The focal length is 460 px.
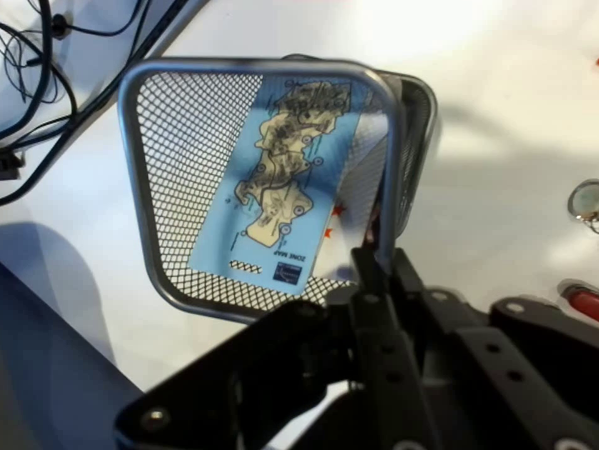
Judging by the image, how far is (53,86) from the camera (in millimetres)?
423

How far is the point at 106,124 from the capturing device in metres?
0.424

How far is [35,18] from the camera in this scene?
40.5cm

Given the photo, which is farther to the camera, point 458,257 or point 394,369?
point 458,257

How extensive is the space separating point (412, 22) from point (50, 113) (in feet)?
1.099

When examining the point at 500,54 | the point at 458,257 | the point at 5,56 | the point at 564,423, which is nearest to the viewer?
the point at 564,423

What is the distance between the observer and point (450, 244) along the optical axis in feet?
1.218

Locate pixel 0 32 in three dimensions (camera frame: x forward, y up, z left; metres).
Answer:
(0.419, 0.177, 0.274)

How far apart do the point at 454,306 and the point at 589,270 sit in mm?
286

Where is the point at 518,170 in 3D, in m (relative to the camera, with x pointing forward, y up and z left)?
(0.342, 0.041, -0.163)

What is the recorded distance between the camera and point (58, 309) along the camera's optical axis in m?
0.515

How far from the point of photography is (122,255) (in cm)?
46.6

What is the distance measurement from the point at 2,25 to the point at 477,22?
0.404 m

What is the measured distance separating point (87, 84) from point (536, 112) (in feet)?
1.228

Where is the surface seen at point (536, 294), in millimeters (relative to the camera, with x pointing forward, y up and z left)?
(364, -55, -188)

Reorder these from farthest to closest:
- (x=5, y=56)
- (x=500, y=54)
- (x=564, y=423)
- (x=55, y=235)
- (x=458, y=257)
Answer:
(x=55, y=235)
(x=5, y=56)
(x=458, y=257)
(x=500, y=54)
(x=564, y=423)

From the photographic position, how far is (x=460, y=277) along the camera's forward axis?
0.377 metres

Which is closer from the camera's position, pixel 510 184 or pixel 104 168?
pixel 510 184

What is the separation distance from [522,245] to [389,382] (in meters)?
0.311

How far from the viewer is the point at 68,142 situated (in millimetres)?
441

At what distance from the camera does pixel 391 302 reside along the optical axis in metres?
0.131

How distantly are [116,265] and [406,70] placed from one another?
1.105 feet

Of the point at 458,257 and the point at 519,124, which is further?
the point at 458,257
